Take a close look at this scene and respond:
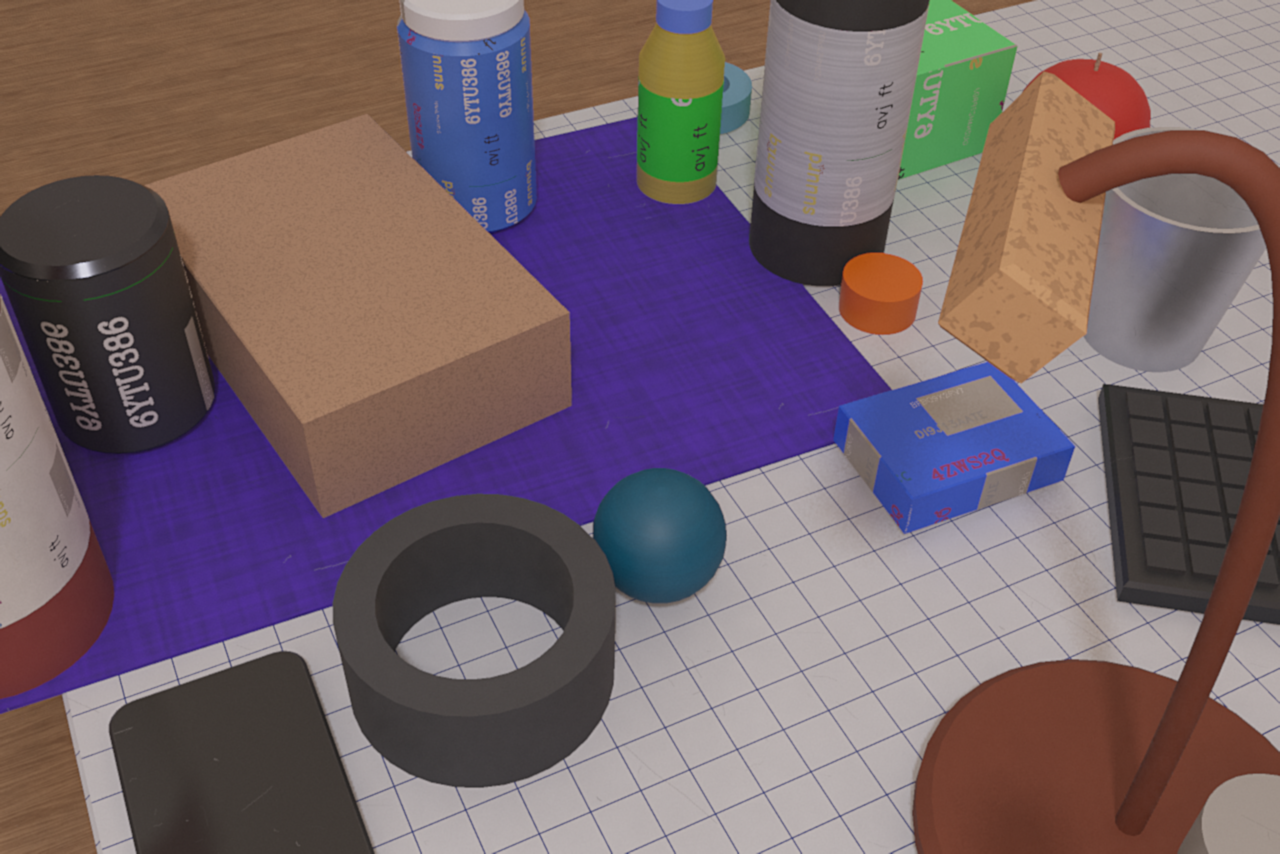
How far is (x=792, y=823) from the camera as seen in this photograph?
50.6 cm

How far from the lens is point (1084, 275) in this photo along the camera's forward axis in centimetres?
31.0

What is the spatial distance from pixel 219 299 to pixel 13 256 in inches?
3.57

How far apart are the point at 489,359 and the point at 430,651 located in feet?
0.439

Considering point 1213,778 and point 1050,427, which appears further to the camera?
point 1050,427

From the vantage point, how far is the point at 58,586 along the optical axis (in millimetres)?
524

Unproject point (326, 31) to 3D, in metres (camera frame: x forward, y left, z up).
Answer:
(2.402, 0.555, 0.701)

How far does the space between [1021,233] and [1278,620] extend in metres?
0.348

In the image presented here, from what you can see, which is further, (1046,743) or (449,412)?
(449,412)

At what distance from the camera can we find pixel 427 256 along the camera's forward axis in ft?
2.125

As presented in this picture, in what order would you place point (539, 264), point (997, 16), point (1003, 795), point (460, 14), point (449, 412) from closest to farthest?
point (1003, 795) < point (449, 412) < point (460, 14) < point (539, 264) < point (997, 16)

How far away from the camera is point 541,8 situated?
2479mm

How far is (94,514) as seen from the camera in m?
0.607

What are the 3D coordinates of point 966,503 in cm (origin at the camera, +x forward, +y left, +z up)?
(61.1, -14.7, -3.4)

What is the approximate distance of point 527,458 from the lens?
0.637 m

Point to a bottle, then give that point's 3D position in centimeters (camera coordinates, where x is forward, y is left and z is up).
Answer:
(680, 104), at (74.1, -2.2, 17.6)

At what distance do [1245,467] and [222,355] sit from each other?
0.482 metres

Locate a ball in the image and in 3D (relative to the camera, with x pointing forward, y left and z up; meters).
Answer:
[660,535], at (0.541, -0.008, -0.043)

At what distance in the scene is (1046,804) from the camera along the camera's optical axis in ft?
1.621
